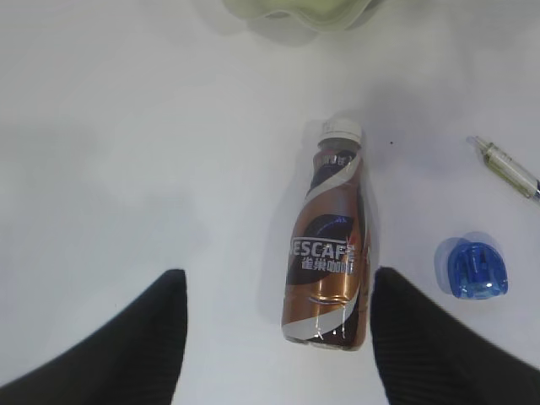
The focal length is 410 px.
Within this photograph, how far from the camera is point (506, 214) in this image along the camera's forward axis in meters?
0.318

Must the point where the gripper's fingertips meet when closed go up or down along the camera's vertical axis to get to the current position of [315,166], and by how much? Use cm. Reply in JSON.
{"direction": "up", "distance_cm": 4.9}

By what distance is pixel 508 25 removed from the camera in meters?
0.344

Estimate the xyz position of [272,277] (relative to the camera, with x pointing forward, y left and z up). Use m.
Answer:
(0.332, -0.002, -0.071)

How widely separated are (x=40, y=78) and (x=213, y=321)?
10.92 inches

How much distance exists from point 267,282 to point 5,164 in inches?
10.35

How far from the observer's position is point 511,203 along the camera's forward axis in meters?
0.318

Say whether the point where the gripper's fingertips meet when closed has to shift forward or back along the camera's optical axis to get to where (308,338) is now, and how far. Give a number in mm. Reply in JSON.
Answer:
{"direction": "forward", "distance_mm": 143}

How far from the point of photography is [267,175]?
13.69 inches

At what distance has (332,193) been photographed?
293mm

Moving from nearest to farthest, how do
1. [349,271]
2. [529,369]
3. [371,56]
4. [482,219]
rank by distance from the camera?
[529,369], [349,271], [482,219], [371,56]

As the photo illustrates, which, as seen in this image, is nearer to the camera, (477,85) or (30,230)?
(477,85)

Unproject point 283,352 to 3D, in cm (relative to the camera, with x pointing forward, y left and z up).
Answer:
(32.1, -0.9, -12.6)

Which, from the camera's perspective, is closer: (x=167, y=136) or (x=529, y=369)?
(x=529, y=369)

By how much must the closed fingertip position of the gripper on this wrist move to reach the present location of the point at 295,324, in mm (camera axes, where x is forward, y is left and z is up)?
(150, -14, -56)

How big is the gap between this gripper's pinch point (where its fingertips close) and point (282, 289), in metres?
0.215

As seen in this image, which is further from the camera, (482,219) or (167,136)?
(167,136)

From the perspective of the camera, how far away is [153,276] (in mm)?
345

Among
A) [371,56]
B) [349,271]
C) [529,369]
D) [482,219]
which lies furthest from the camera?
[371,56]

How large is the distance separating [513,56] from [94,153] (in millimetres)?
363

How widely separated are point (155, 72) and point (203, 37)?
0.177ft

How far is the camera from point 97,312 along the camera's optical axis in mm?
346

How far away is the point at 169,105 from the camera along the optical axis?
0.371 m

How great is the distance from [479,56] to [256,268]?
0.252 m

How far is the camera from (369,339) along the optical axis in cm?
31.4

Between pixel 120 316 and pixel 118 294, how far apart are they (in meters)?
0.279

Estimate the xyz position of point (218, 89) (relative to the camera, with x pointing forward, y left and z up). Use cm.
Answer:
(36.8, 4.7, 8.8)
